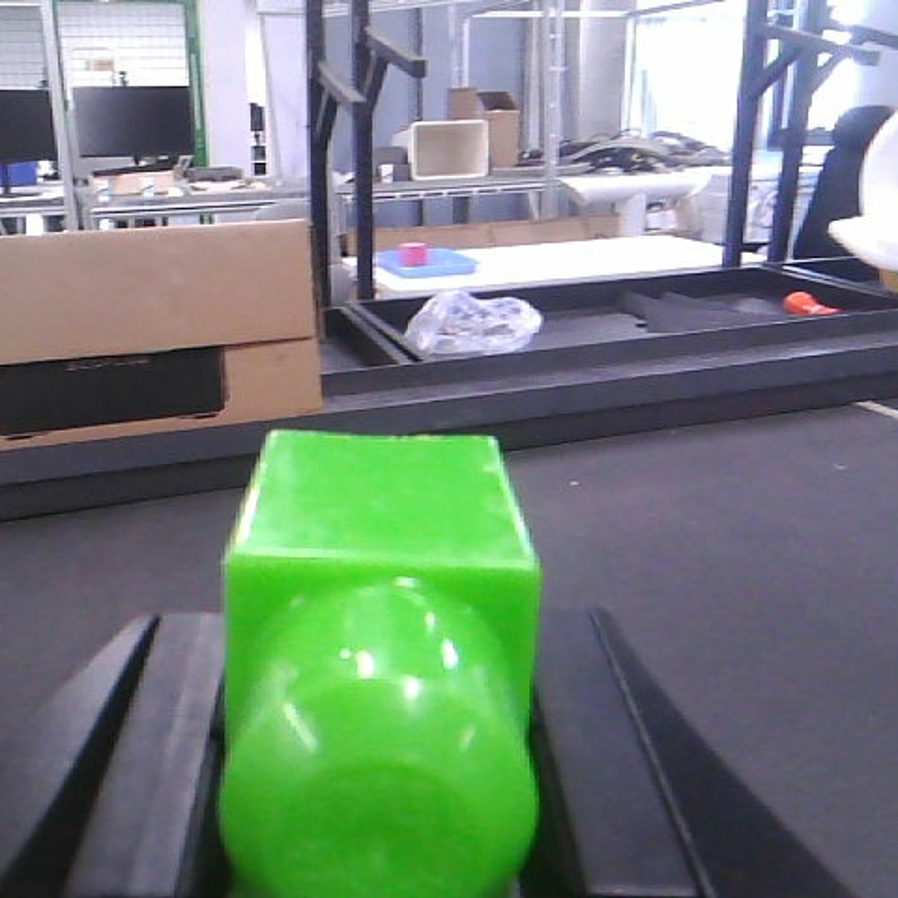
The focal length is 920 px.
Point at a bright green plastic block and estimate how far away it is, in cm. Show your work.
Pixel: (384, 569)
Edges: (227, 664), (532, 668)
Size in the image = √((532 - 227)² + (668 - 664)²) = 305 px
Real size ≈ 3.0 cm
Depth = focal length × real size / size in the image = 920 × 3.0 / 305 = 9.0 cm
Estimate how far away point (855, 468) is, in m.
1.02
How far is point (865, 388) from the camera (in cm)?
120.3
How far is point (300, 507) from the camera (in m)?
0.10
